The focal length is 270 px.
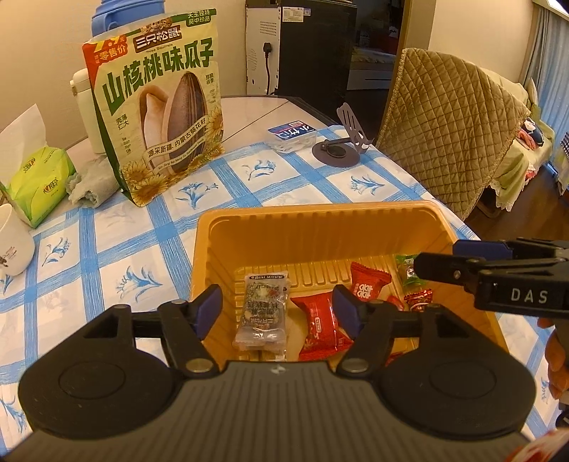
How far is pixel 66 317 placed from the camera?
224 millimetres

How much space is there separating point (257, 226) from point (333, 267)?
0.099 meters

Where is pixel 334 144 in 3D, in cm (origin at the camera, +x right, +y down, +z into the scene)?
(10.2, -14.4, 45.4)

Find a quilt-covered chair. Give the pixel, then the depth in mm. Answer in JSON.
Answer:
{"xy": [448, 117], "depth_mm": 610}

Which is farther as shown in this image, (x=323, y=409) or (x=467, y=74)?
(x=467, y=74)

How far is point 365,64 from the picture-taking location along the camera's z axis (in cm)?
267.1

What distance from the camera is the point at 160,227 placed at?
32.7 centimetres

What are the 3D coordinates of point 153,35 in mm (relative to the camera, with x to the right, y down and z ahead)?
(-145, -221, 226)

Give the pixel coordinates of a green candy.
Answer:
[408, 269]

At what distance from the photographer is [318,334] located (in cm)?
21.3

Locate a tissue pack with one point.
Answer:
[38,177]

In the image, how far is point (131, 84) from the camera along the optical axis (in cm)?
24.1

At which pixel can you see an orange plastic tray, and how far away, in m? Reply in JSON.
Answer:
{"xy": [320, 227], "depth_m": 0.272}

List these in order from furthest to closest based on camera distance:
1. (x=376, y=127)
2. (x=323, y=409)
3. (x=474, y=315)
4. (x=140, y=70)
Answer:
(x=376, y=127)
(x=140, y=70)
(x=474, y=315)
(x=323, y=409)

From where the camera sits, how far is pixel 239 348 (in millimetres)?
219

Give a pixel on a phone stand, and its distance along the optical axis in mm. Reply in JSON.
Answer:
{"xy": [341, 145], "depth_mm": 478}

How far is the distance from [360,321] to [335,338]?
13.3 cm

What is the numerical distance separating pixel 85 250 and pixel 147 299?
5.28 inches

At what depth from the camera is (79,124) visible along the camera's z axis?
721 millimetres

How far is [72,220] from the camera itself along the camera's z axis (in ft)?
1.077

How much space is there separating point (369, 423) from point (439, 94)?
0.834 metres

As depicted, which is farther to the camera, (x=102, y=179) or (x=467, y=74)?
(x=467, y=74)
